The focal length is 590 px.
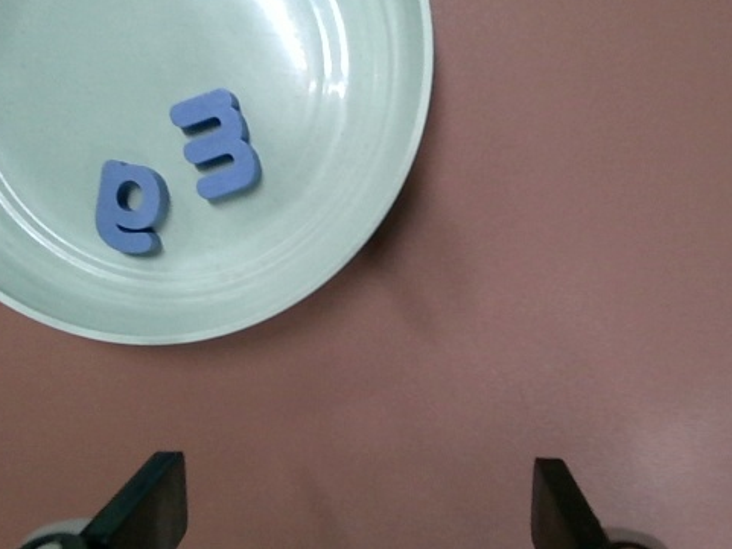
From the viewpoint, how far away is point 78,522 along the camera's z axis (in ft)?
0.805

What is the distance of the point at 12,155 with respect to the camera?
0.757 feet

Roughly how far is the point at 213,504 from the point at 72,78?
178 mm

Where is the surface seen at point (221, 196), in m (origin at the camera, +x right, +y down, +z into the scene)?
(-0.055, -0.030, 0.227)

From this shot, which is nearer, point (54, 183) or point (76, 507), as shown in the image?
point (54, 183)

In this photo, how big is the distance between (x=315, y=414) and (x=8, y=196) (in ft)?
0.476

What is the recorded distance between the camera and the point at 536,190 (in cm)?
22.3

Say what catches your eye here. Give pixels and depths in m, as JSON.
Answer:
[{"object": "green plate", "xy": [388, 195], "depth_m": 0.200}]

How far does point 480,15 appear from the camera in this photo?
8.56 inches

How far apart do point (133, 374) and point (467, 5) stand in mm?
196

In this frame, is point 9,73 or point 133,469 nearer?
point 9,73

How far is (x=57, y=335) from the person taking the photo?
244 mm

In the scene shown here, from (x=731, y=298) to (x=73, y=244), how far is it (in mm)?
256

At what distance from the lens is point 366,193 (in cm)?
21.0

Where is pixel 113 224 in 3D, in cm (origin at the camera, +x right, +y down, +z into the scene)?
(-9.4, -1.9, 22.5)

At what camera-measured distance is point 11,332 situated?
246 millimetres

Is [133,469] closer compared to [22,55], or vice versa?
[22,55]

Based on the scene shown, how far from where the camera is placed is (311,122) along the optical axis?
0.222 meters
